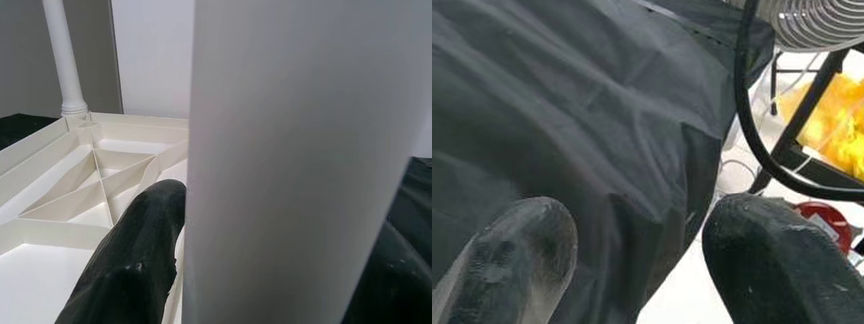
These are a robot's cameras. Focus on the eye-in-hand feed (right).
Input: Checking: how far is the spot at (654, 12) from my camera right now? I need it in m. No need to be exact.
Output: ~0.47m
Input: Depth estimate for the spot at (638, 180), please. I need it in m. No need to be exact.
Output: ~0.27m
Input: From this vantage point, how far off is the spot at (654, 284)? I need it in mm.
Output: ~241mm
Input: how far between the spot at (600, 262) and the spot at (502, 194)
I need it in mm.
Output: ~54mm
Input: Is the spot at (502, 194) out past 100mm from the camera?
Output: yes
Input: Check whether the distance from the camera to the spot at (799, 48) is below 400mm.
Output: no
